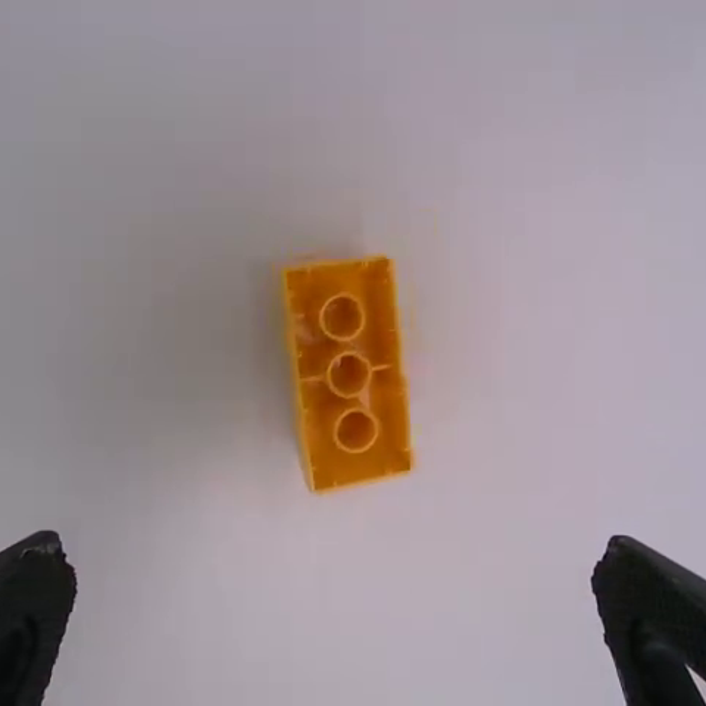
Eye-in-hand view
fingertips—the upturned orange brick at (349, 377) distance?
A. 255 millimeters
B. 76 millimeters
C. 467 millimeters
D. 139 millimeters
B
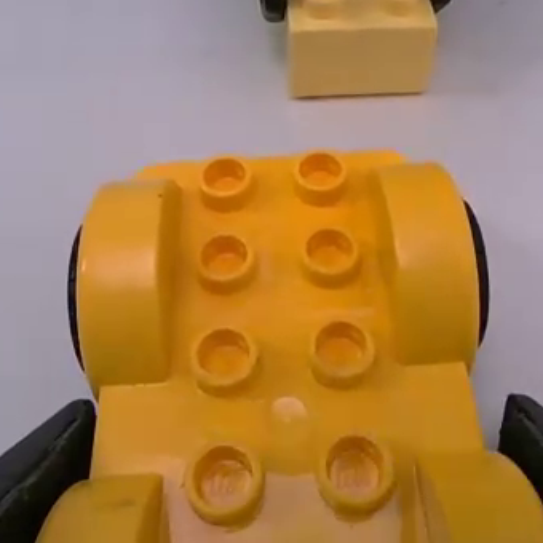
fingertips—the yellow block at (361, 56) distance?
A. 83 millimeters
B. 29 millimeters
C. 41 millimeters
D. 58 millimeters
A
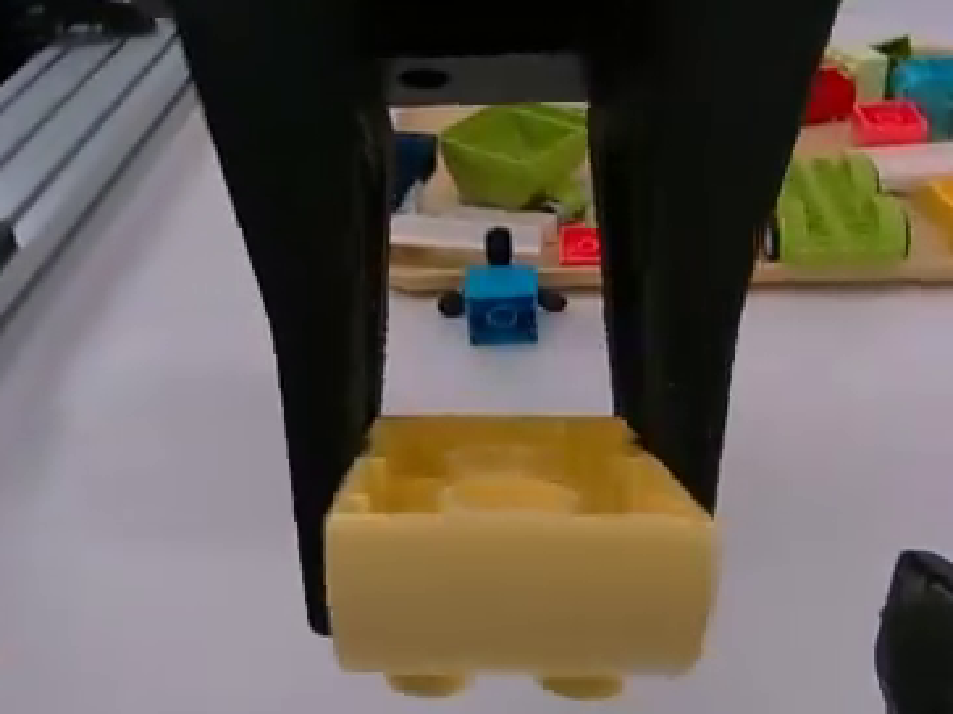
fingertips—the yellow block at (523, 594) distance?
15 millimeters
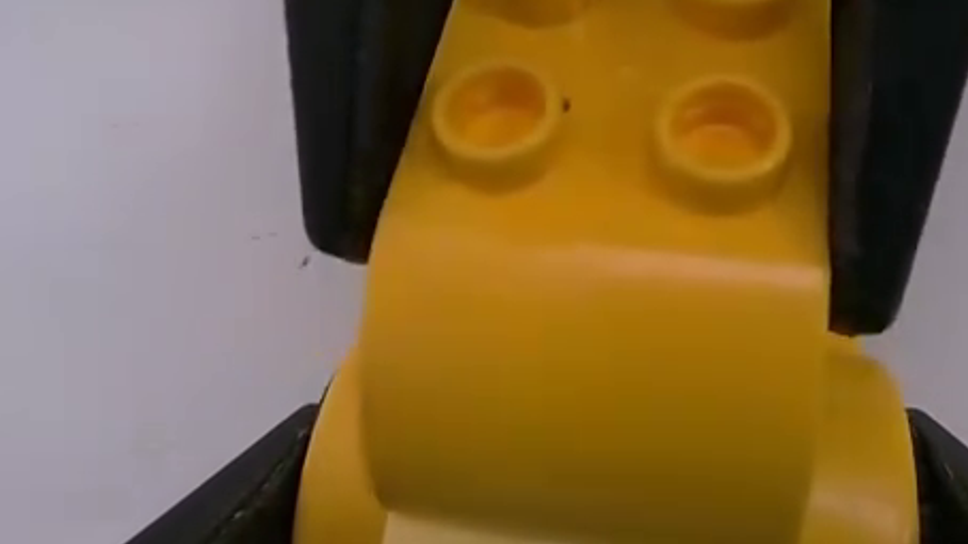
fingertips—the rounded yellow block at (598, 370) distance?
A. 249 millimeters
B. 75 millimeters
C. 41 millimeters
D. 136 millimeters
C
